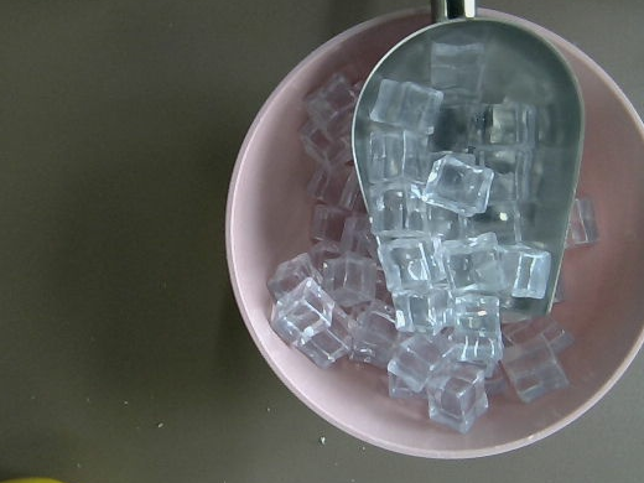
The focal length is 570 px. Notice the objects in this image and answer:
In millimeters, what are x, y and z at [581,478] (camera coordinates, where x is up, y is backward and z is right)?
(-148, -362, 162)

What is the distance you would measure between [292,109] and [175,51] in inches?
4.59

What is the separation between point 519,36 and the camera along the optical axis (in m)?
0.252

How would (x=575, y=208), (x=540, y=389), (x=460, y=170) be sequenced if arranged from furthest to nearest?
(x=575, y=208), (x=540, y=389), (x=460, y=170)

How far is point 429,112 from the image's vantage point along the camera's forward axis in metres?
0.268

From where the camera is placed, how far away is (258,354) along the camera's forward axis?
351 mm

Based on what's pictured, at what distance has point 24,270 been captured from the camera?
1.128 ft

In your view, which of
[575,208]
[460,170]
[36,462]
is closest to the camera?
[460,170]

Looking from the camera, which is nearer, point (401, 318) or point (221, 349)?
point (401, 318)

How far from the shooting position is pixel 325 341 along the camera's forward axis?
0.950ft

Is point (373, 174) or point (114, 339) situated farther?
point (114, 339)

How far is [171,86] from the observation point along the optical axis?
0.349 m

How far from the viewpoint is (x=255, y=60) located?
352 mm

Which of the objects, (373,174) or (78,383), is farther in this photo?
(78,383)

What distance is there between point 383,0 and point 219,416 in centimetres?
27.6

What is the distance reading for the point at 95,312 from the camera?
34.6cm

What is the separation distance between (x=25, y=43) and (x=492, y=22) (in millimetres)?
273

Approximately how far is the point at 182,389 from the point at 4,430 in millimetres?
110

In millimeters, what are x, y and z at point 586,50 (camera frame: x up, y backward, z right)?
(121, -363, 166)

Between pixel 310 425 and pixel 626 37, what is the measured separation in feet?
1.029

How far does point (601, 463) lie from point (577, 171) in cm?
21.2

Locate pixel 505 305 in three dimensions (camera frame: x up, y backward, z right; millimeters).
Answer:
(-30, -273, 87)

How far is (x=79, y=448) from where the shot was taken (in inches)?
13.56
